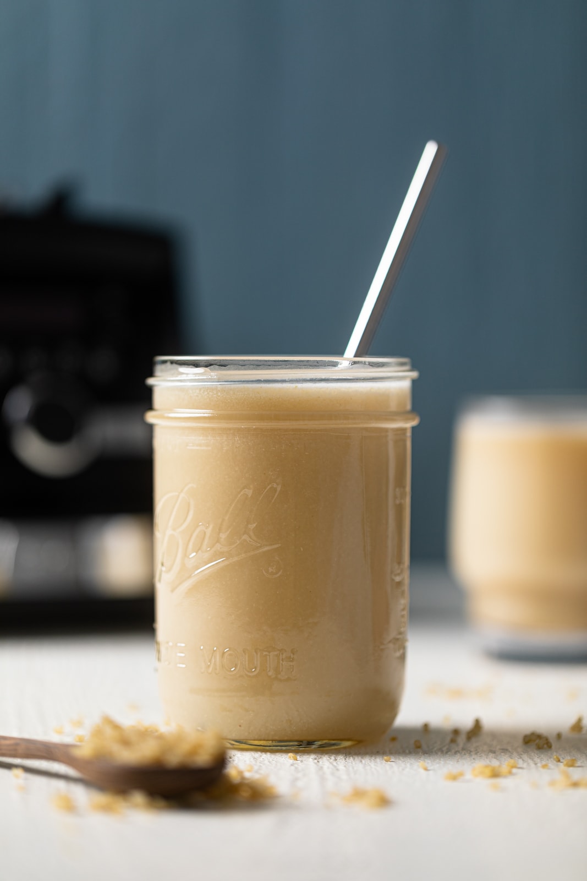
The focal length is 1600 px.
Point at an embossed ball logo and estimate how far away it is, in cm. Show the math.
Position in the image: (212, 536)
Opposite edges: (158, 550), (269, 520)
Size in pixels = √((269 - 158)² + (550 - 520)²) = 115 px
Actual size ≈ 3.6 cm
Depth = focal length · actual size / size in pixels = 1600 · 3.6 / 115 = 50.1 cm
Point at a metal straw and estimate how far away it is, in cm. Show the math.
Position in the image: (397, 249)
Opposite edges: (353, 356), (437, 145)
Size in pixels = √((437 - 353)² + (356 - 145)²) = 227 px
Actual size ≈ 7.4 cm
Depth = focal length · actual size / size in pixels = 1600 · 7.4 / 227 = 52.2 cm
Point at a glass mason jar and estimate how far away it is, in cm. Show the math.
Position in the image: (281, 545)
Opposite edges: (278, 358), (286, 746)
Size in pixels = √((286 - 278)² + (746 - 358)²) = 388 px
Actual size ≈ 12.1 cm
Depth = focal length · actual size / size in pixels = 1600 · 12.1 / 388 = 49.9 cm
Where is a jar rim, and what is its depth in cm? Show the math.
Position in the image: (276, 368)
Opposite edges: (155, 371), (411, 368)
Size in pixels = √((411 - 155)² + (371 - 368)²) = 256 px
Actual size ≈ 8.1 cm
Depth = focal length · actual size / size in pixels = 1600 · 8.1 / 256 = 50.6 cm
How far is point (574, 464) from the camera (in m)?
0.683
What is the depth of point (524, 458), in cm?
68.9
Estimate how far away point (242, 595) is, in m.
0.495
